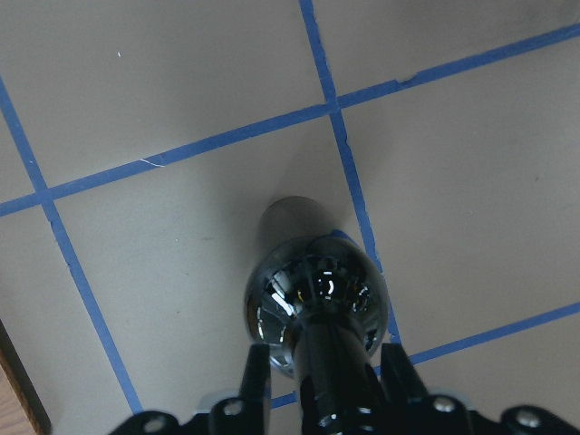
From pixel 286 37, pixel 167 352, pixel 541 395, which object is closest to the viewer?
pixel 286 37

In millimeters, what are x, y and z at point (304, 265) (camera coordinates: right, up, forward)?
(6, -22, 194)

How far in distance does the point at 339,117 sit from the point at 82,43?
0.666ft

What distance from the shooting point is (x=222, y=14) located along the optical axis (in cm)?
31.6

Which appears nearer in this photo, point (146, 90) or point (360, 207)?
point (146, 90)

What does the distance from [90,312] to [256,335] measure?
0.737 feet

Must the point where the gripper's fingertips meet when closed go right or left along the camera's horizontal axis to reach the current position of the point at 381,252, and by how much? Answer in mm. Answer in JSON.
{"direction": "right", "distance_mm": 65}

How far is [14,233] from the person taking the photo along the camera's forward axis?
33.9 centimetres

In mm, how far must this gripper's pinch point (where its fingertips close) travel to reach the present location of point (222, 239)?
208

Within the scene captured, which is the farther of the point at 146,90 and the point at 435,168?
the point at 435,168

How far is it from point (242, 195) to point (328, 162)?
0.075m

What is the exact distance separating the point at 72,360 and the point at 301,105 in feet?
0.960

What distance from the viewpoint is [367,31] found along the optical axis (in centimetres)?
32.5

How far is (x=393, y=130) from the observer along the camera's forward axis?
342mm

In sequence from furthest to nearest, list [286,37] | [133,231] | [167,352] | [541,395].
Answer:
[541,395] → [167,352] → [133,231] → [286,37]

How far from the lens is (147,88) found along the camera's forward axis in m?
0.323

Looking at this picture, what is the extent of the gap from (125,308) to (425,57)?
0.322 metres

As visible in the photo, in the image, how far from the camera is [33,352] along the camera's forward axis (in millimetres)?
360

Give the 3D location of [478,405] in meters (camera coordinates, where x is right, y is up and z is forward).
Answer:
(0.178, -0.178, 0.400)

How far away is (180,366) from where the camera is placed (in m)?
0.372

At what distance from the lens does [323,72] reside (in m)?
0.329

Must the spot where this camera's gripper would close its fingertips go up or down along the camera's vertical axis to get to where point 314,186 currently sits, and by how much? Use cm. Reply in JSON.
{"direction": "up", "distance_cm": 8.5}

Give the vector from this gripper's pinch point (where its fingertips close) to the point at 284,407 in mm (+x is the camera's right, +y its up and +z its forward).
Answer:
(-20, -115, 224)

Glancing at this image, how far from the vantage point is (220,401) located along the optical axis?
0.370 ft

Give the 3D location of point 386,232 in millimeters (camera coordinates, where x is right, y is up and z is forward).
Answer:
(80, -11, 359)

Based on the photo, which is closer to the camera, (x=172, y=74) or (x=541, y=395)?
(x=172, y=74)

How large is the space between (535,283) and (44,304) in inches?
16.84
